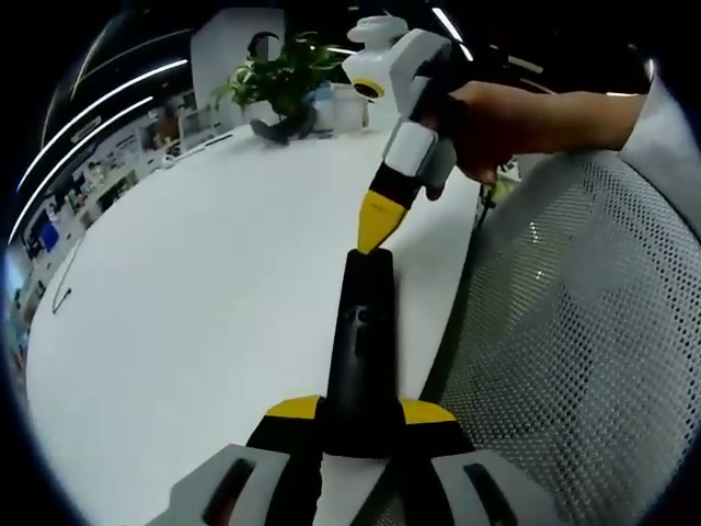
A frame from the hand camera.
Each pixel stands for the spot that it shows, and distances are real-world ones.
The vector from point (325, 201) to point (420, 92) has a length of nineteen centimetres.
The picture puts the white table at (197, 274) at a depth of nineteen centimetres.
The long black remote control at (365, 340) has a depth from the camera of thirteen centimetres.
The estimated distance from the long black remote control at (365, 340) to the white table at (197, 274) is eighteen centimetres.
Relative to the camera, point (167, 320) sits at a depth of fifteen centimetres.
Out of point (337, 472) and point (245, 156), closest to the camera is point (337, 472).
